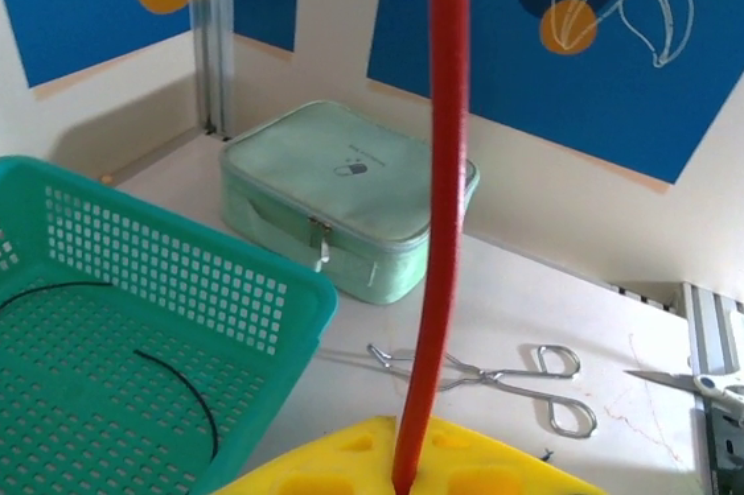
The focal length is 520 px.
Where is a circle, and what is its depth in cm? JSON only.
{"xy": [570, 21], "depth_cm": 57.5}
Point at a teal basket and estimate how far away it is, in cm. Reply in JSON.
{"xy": [87, 433], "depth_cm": 39.7}
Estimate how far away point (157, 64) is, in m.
0.68
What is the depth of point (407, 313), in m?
0.56
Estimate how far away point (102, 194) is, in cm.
45.6
